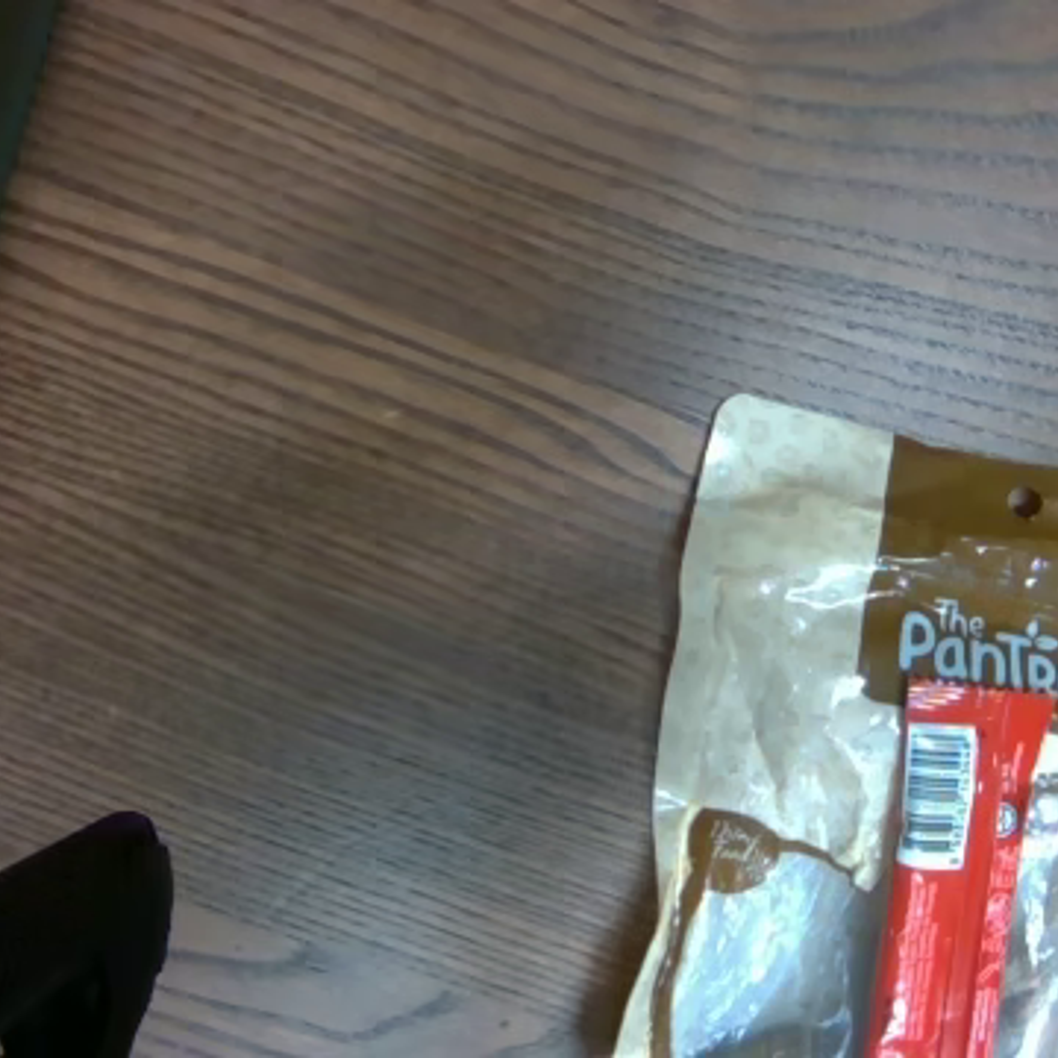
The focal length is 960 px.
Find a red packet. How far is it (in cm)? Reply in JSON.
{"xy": [974, 724], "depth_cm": 21.3}
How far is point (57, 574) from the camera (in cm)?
23.4
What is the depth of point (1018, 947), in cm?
22.8
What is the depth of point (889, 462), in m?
0.231
